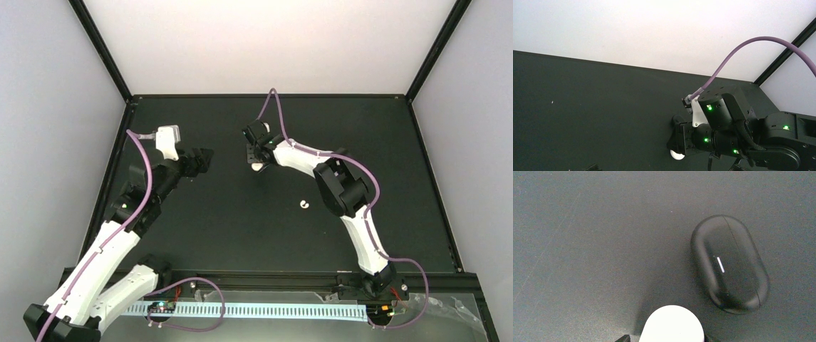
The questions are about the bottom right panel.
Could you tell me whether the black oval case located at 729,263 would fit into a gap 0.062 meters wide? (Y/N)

Y

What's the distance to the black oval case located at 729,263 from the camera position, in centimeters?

Roughly 9.1 centimeters.

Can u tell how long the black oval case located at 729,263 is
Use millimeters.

It's about 63 millimeters long.

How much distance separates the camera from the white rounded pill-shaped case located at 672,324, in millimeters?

About 95 millimeters.

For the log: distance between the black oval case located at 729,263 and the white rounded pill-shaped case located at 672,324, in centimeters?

About 5.0 centimeters apart.

